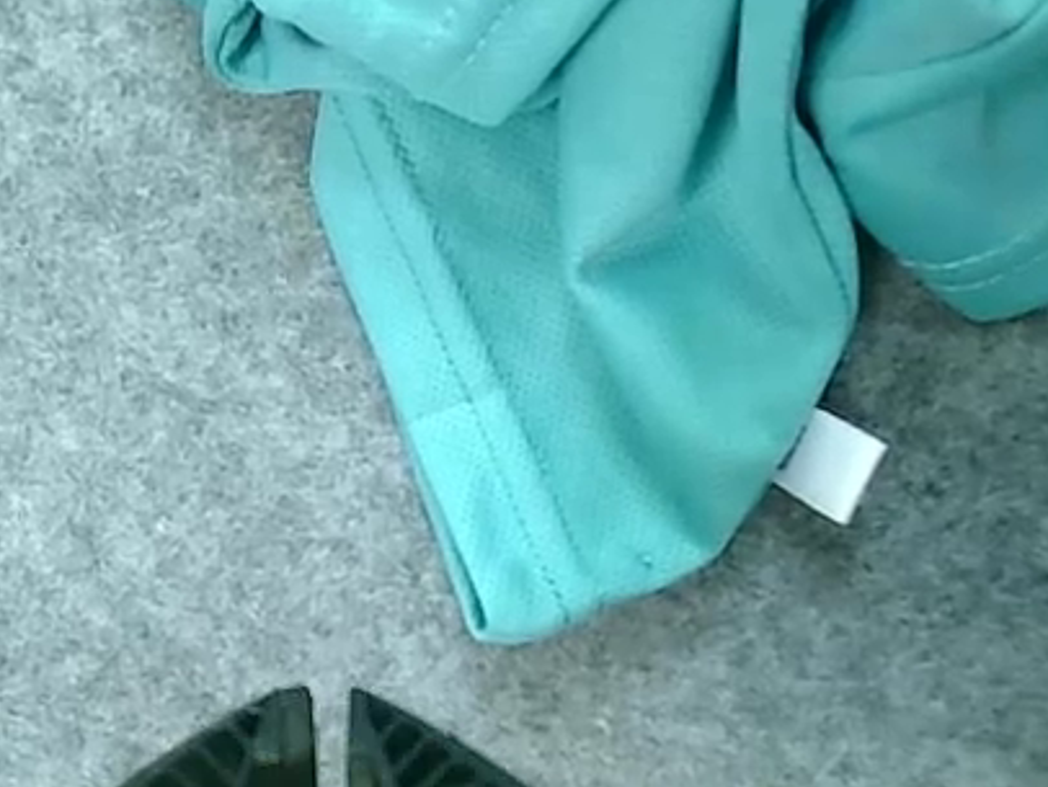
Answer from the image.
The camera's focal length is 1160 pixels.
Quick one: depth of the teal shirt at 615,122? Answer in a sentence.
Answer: Looking through the camera, the teal shirt at 615,122 is about 16.1 cm away.
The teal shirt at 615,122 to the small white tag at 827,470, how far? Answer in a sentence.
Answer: The teal shirt at 615,122 and the small white tag at 827,470 sit about 6.0 cm from each other.
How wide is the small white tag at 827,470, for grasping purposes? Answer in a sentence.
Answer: To grasp the small white tag at 827,470, the gripper must open about 1.1 cm.
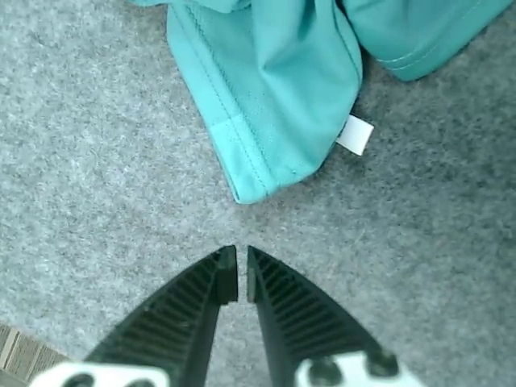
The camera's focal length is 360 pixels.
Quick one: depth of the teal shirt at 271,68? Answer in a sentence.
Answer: Looking through the camera, the teal shirt at 271,68 is about 15.0 cm away.
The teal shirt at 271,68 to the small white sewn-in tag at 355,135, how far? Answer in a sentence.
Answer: The teal shirt at 271,68 and the small white sewn-in tag at 355,135 sit about 4.5 cm from each other.
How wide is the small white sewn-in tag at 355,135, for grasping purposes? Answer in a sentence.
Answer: To grasp the small white sewn-in tag at 355,135, the gripper must open about 1.2 cm.
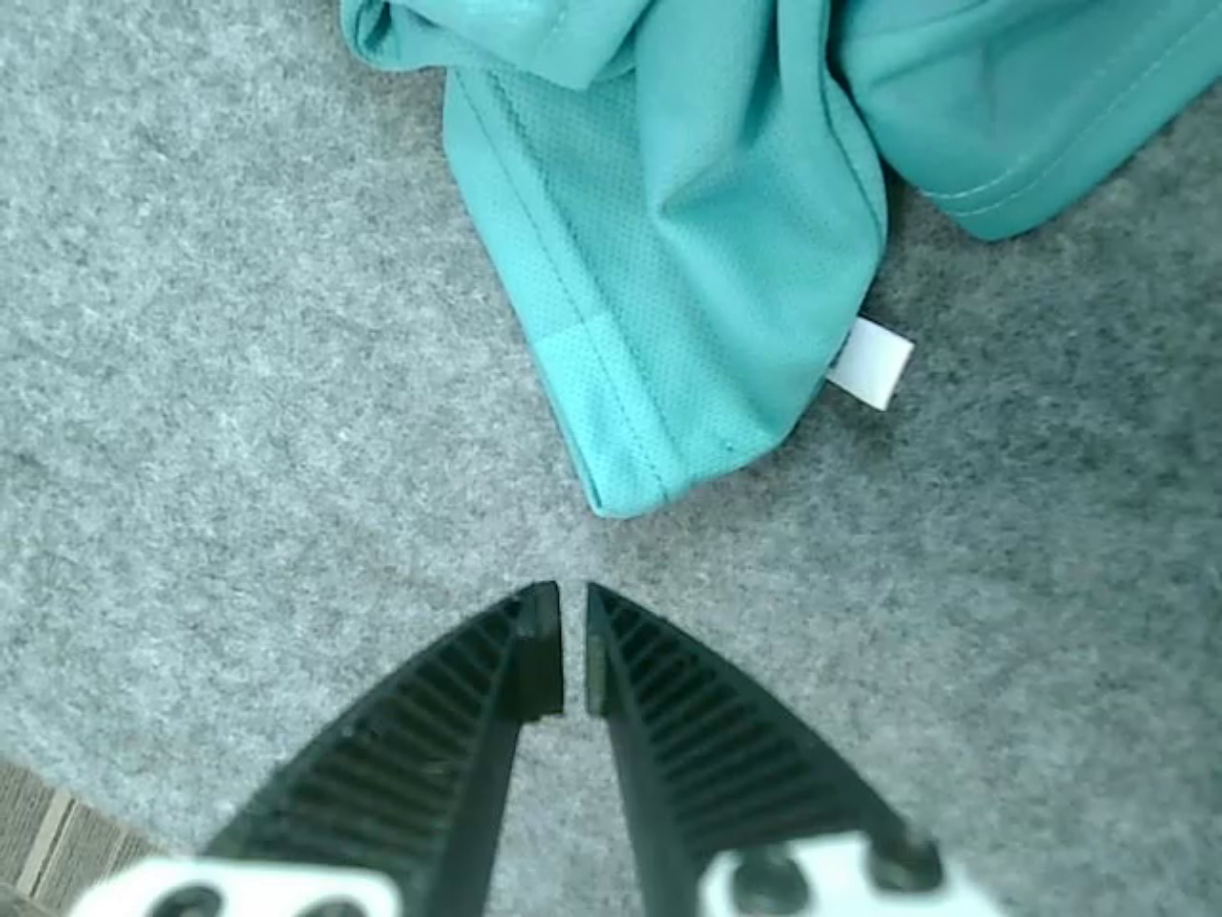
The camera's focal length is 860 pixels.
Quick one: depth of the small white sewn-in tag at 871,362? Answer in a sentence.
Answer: Looking through the camera, the small white sewn-in tag at 871,362 is about 16.0 cm away.
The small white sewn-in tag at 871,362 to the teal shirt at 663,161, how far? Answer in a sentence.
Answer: The small white sewn-in tag at 871,362 and the teal shirt at 663,161 sit about 5.3 cm from each other.
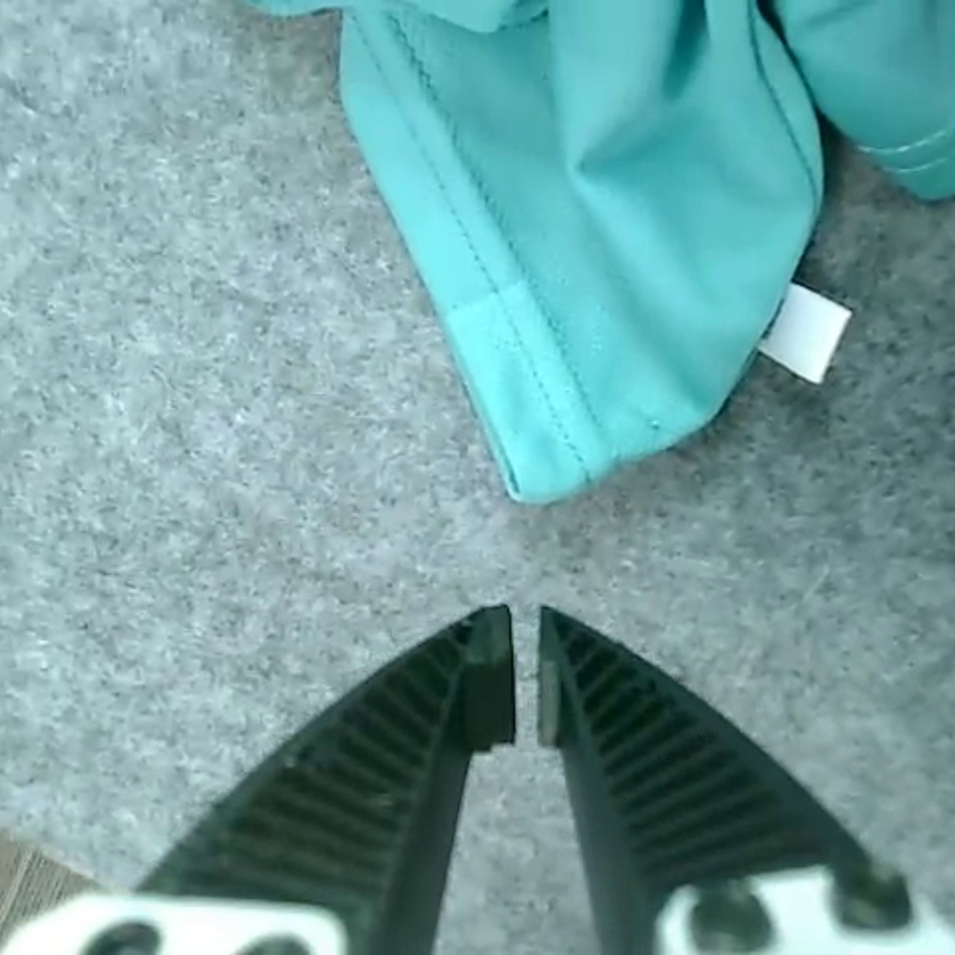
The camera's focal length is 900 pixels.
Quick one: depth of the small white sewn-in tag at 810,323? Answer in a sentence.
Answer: Looking through the camera, the small white sewn-in tag at 810,323 is about 15.4 cm away.
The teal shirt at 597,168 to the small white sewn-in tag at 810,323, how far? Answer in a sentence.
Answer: The teal shirt at 597,168 and the small white sewn-in tag at 810,323 sit about 4.5 cm from each other.
